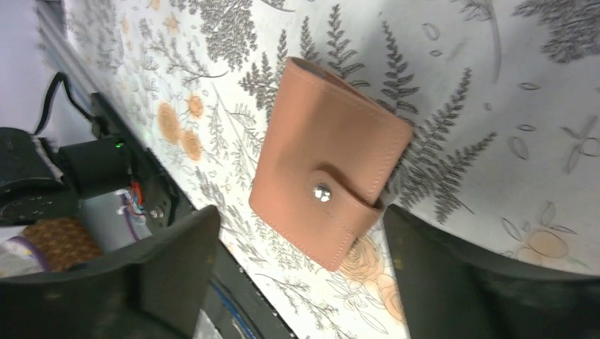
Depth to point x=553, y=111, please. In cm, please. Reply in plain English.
From the lens, point x=553, y=111 is about 11.0 cm away.
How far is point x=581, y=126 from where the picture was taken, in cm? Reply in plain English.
Seen from the camera, point x=581, y=126 lies at a depth of 10.7 cm.
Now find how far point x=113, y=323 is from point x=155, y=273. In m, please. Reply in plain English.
The direct distance between point x=155, y=273 and point x=113, y=323 works out to 0.020 m.
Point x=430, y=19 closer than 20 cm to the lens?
Yes
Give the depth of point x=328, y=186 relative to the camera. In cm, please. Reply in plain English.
From where the picture was taken, point x=328, y=186 is about 15.7 cm away.
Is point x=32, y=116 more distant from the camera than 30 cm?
Yes
